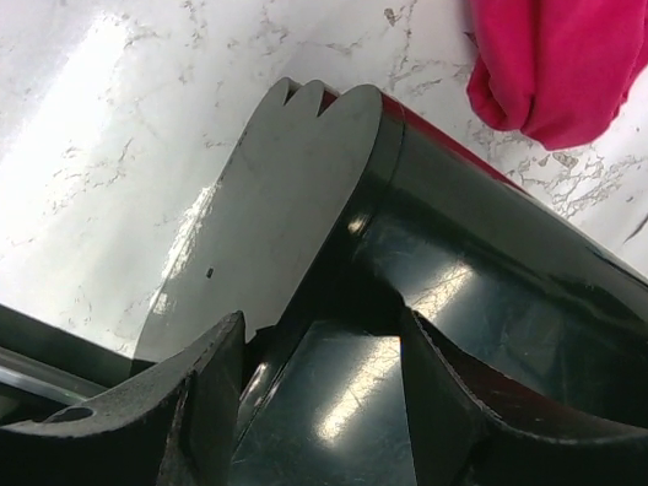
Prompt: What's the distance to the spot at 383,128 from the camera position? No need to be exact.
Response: 15 cm

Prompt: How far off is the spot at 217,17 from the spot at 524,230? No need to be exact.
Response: 21 cm

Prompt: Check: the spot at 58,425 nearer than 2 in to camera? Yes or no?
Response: no

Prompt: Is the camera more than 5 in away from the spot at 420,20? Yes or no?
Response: yes

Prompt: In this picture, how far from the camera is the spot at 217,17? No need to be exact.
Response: 27 cm

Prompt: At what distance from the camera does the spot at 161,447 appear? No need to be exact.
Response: 7 cm

